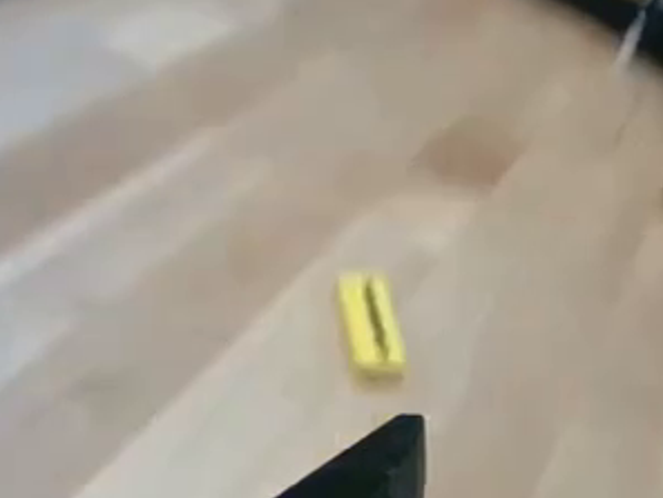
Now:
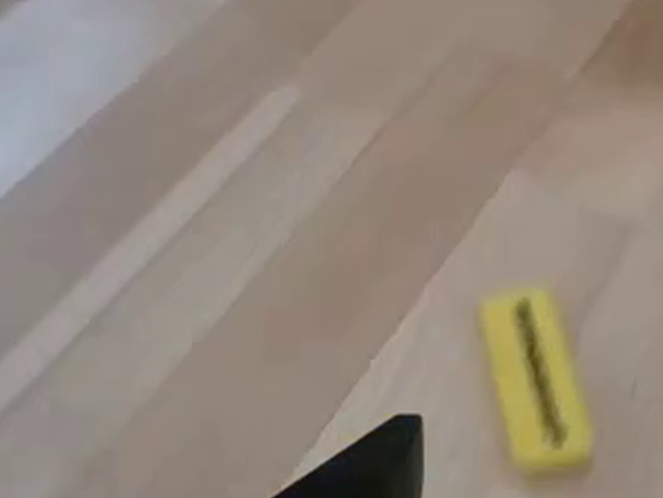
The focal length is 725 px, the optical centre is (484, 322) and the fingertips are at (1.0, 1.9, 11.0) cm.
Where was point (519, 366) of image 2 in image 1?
[362, 309]
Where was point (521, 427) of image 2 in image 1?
[361, 342]
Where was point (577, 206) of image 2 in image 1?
[401, 241]
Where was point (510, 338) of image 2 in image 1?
[358, 296]
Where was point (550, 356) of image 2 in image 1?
[382, 308]
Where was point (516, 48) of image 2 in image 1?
[368, 143]
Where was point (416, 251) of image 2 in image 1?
[295, 245]
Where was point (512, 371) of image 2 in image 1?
[357, 311]
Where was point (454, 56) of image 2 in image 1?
[326, 141]
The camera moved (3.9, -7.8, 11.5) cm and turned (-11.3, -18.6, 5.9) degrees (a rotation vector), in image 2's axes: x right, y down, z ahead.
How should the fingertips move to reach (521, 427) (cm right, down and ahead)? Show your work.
Match in image 1: (361, 342)
Lens distortion: small
Without the rotation = (361, 342) rotated by (11.3, 18.6, -5.9) degrees = (594, 197)
Shift in y = 197 - 427 = -230 px
Pixels from centre = 197 - 322 = -125 px
Depth = (focal length · move down - pixels from centre · move ahead) / shift = (725 · (-7.8) - (-125) · 11.5) / (-230) = (-5655 - (-1437.5)) / (-230) = -4217.5 / (-230) = 18.3 cm
Right of the camera = (x - centre x) · depth / focal length = (521 - 484) · 18.3 / 725 = 0.9 cm
Down from the camera = (y - centre y) · depth / focal length = (427 - 322) · 18.3 / 725 = 2.7 cm
From the fingertips = (right, down, depth) - fingertips = (0.9, 2.7, 18.3) - (1.0, 1.9, 11.0) = (-0.1, 0.8, 7.3) cm
Between the fingers? no
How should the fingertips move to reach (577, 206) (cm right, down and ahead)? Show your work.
Match in image 1: (401, 241)
Lens distortion: small
Without the rotation = (401, 241) rotated by (11.3, 18.6, -5.9) degrees = (625, 85)
Shift in y = 85 - 206 = -121 px
Pixels from centre = 85 - 322 = -237 px
Depth = (focal length · move down - pixels from centre · move ahead) / shift = (725 · (-7.8) - (-237) · 11.5) / (-121) = (-5655 - (-2725.5)) / (-121) = -2929.5 / (-121) = 24.2 cm
Right of the camera = (x - centre x) · depth / focal length = (577 - 484) · 24.2 / 725 = 3.1 cm
Down from the camera = (y - centre y) · depth / focal length = (206 - 322) · 24.2 / 725 = -3.9 cm
From the fingertips = (right, down, depth) - fingertips = (3.1, -3.9, 24.2) - (1.0, 1.9, 11.0) = (2.1, -5.8, 13.2) cm
Between the fingers? no
